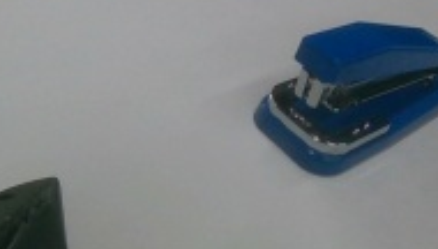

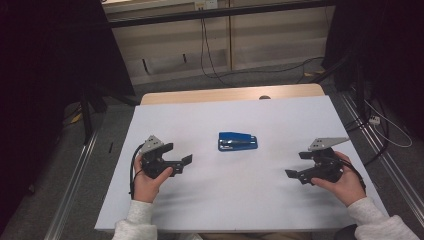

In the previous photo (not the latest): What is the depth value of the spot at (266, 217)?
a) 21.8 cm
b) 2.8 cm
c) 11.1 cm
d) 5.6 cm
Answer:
a) 21.8 cm
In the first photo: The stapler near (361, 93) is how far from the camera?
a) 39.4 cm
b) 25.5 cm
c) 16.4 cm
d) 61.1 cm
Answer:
b) 25.5 cm
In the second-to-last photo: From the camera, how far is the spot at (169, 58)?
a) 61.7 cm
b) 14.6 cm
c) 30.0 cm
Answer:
c) 30.0 cm
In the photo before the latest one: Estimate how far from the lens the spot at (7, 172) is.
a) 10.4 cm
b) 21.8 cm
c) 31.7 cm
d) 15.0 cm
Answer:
b) 21.8 cm
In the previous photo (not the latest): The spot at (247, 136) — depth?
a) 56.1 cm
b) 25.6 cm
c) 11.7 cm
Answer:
b) 25.6 cm
